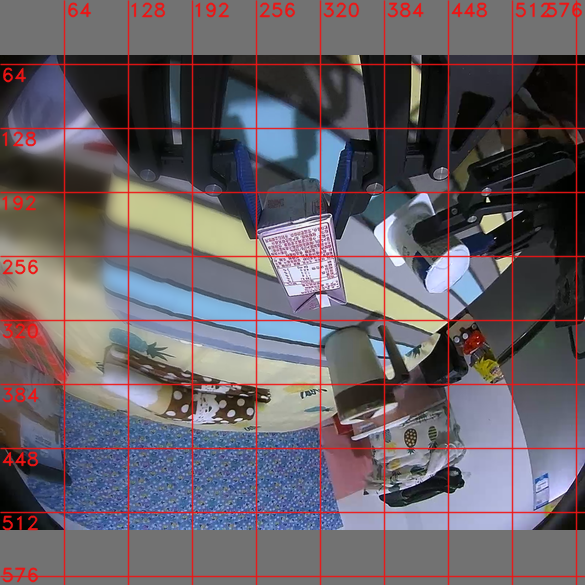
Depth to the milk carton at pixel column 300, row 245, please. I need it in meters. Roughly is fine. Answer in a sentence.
The camera is separated from the milk carton at pixel column 300, row 245 by 0.11 meters.
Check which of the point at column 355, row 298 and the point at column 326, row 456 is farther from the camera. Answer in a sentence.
In terms of distance to the camera, between the point at column 355, row 298 and the point at column 326, row 456 the larger belongs to the point at column 326, row 456.
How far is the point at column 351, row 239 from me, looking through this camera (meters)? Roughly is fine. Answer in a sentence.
Seen from the camera, the point at column 351, row 239 lies at a depth of 0.22 meters.
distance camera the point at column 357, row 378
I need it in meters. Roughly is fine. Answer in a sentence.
The camera is separated from the point at column 357, row 378 by 0.28 meters.
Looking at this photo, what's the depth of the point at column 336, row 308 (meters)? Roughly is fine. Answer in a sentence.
The camera's distance to the point at column 336, row 308 comes out to 0.30 meters.
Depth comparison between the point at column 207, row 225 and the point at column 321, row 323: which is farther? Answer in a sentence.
Of the point at column 207, row 225 and the point at column 321, row 323, the one with the larger depth is the point at column 321, row 323.
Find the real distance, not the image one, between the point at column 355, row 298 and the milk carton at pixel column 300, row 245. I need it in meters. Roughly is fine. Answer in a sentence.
In the real scene, the point at column 355, row 298 and the milk carton at pixel column 300, row 245 are separated by 0.20 meters, point to point.
